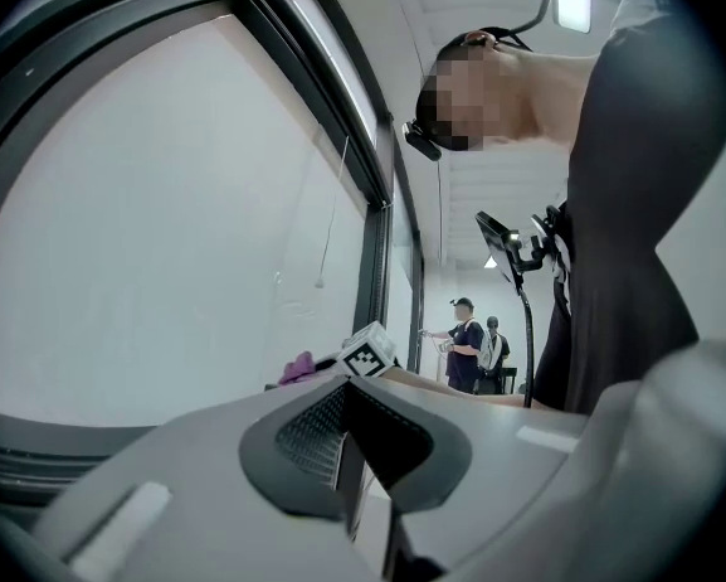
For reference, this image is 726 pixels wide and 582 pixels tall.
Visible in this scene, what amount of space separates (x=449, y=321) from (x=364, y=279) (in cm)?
384.4

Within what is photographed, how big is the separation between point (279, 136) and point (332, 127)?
0.212 metres

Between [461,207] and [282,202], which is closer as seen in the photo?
[282,202]

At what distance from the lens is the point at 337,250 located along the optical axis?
2.024 feet

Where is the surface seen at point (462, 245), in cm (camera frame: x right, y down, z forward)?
(200.8, -91.3, 356.7)

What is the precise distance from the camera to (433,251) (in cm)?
382.2

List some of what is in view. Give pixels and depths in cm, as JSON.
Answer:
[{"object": "cloth", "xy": [297, 370], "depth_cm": 33.5}]

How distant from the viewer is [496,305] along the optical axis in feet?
13.152

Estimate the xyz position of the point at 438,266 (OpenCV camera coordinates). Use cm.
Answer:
(178.2, -57.2, 433.0)

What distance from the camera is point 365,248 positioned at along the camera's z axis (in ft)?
2.715

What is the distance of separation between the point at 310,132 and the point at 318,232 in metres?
0.288

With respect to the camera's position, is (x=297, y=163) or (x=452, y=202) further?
(x=452, y=202)

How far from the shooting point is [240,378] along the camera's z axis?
11.12 inches

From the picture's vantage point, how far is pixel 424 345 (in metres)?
3.496

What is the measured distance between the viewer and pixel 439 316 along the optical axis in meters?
4.101

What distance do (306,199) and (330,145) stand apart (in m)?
0.249

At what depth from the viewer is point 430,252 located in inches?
153.30

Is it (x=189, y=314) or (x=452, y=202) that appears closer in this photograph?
(x=189, y=314)
